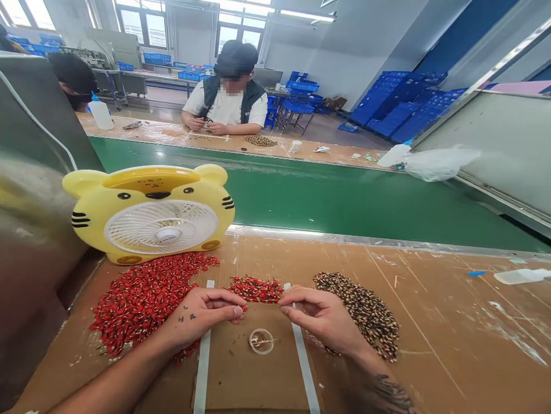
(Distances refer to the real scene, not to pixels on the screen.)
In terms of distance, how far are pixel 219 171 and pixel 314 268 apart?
39.3 centimetres

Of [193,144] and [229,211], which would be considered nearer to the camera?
[229,211]

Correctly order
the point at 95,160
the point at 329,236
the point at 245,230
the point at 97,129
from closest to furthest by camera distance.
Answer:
the point at 95,160
the point at 245,230
the point at 329,236
the point at 97,129

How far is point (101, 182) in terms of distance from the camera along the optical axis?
167 mm

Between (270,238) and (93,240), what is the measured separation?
15.66 inches

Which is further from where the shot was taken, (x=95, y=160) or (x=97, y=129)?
(x=97, y=129)

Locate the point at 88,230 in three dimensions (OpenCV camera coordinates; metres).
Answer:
(-0.265, 0.045, 0.198)

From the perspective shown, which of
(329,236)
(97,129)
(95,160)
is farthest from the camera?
(97,129)

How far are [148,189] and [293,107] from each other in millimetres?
3690

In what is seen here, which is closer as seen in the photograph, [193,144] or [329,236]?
[329,236]

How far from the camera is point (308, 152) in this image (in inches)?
44.33

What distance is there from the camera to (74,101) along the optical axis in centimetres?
92.0

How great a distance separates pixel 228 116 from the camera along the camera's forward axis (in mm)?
1140

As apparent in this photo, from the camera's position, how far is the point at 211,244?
390 mm

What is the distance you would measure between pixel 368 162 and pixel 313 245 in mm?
961

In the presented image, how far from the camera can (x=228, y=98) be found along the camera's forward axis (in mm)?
1075

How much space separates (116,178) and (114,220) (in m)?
0.087

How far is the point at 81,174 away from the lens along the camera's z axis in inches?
6.20

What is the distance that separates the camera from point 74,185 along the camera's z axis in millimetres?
157

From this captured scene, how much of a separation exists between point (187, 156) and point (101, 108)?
54.1 centimetres

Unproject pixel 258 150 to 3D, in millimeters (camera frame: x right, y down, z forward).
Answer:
(-99, -417, 1008)

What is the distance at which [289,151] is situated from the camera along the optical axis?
1073 millimetres

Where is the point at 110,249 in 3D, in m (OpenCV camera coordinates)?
(-0.286, 0.100, 0.253)
